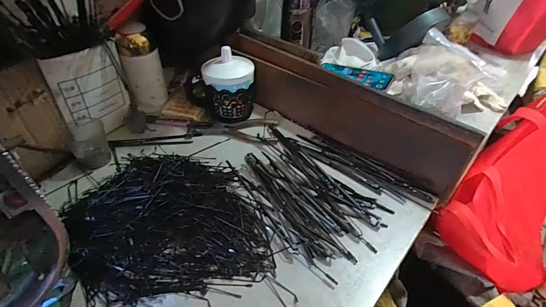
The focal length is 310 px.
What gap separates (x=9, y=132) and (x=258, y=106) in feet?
1.350

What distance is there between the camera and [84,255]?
38.2 cm

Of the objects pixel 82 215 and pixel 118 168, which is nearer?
pixel 82 215

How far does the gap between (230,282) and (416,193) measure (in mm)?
304

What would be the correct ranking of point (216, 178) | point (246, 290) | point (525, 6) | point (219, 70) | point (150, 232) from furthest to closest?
1. point (525, 6)
2. point (219, 70)
3. point (216, 178)
4. point (150, 232)
5. point (246, 290)

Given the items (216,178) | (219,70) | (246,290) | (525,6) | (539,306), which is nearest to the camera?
(246,290)

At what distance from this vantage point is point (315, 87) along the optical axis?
571 millimetres

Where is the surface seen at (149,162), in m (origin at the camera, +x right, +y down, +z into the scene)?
(-0.203, 0.015, 0.517)

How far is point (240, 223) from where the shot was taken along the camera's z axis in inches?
17.00

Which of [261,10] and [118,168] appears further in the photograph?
[261,10]

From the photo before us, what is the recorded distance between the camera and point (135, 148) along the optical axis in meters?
0.563

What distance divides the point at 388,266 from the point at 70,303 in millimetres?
373

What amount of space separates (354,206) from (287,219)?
0.329ft

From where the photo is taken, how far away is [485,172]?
55.2 centimetres

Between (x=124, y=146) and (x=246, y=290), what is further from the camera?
(x=124, y=146)

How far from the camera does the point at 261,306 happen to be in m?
0.354

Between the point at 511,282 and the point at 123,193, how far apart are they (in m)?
0.765

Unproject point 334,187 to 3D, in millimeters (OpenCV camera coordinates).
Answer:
(93, 52, 478)

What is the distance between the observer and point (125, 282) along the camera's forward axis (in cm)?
36.9

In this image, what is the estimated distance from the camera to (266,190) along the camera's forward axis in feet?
1.566

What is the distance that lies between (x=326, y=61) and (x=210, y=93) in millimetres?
322

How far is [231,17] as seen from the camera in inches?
23.54

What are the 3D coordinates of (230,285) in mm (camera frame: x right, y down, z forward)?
(-50, 157, 374)
